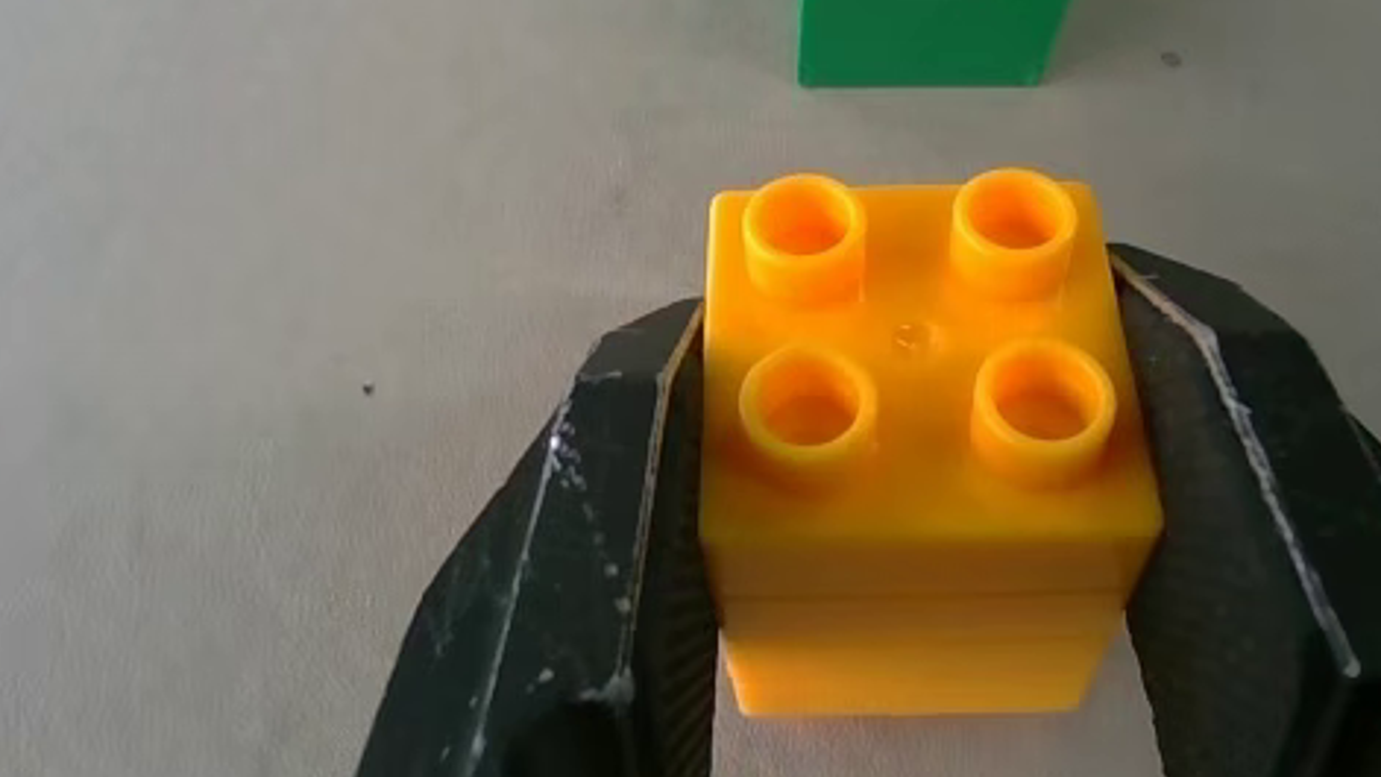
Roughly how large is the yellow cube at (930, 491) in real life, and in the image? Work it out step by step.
Real size ≈ 4.3 cm
Edges: (930, 186), (930, 713)
Size in pixels = 713 - 186 = 527 px
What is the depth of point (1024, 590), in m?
0.09
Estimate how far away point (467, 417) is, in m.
0.11
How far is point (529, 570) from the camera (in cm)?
6.6
